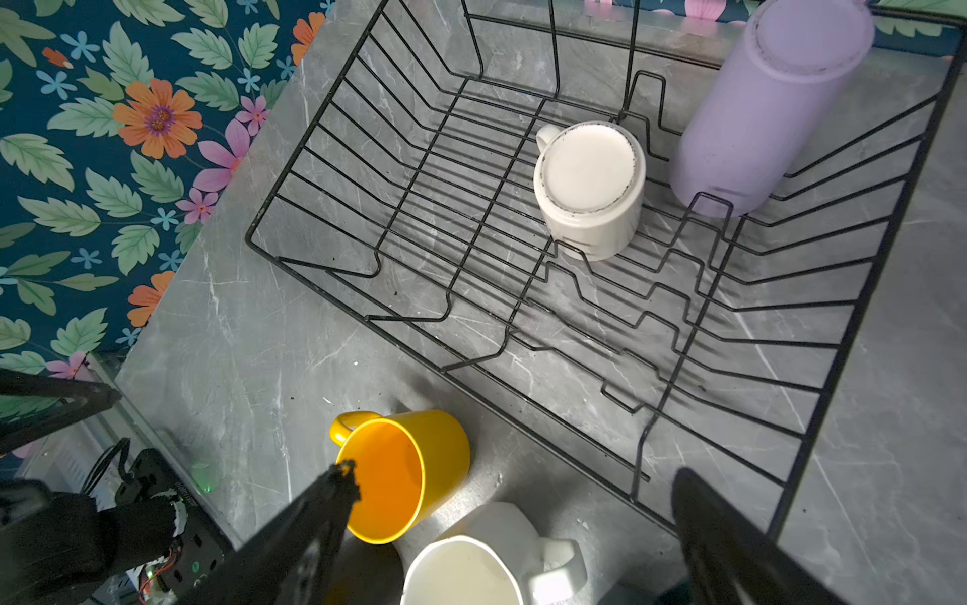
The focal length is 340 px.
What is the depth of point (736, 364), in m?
0.292
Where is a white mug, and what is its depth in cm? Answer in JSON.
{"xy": [589, 171], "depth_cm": 25.1}
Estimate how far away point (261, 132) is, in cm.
53.7
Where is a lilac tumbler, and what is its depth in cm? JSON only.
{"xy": [801, 49], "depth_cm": 18.2}
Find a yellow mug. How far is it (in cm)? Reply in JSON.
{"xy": [428, 465], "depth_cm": 25.3}
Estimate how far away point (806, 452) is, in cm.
17.7
